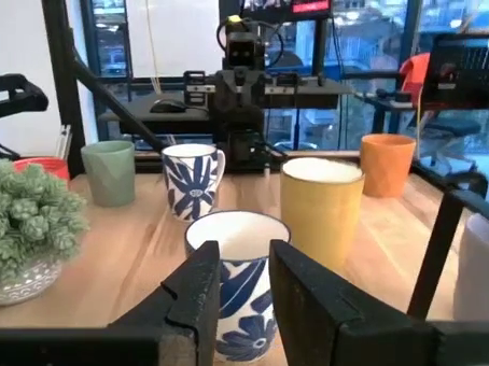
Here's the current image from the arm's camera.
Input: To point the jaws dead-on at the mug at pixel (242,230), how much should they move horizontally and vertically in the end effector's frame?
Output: right 0.6 inches and down 3.3 inches
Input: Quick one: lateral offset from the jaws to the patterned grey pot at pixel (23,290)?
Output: left 7.8 inches
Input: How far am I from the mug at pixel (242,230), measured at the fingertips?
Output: 7.9 inches
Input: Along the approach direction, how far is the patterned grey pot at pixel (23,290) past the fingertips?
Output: 7.6 inches
